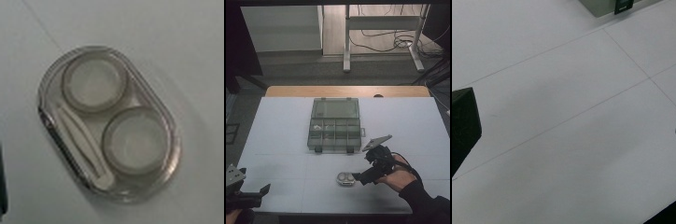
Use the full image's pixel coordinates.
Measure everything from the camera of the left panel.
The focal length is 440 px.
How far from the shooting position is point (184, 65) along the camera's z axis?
18.1 centimetres

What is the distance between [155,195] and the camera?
6.61 inches

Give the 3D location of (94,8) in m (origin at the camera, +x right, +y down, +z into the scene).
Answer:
(-0.007, -0.047, 0.201)

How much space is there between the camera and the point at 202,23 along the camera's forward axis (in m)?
0.185

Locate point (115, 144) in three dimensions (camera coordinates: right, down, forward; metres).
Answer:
(0.002, 0.012, 0.160)

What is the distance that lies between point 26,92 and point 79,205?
55 mm

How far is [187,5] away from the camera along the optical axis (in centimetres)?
19.0

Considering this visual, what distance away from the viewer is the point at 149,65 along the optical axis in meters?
0.186

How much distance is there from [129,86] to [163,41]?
0.113ft

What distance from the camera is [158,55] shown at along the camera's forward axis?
18.6 cm

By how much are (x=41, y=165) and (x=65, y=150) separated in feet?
0.075

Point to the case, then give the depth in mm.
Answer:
(108, 121), 163 mm

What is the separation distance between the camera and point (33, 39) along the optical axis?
0.672 ft

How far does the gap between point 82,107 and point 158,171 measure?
1.51 inches

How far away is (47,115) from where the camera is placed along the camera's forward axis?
171mm
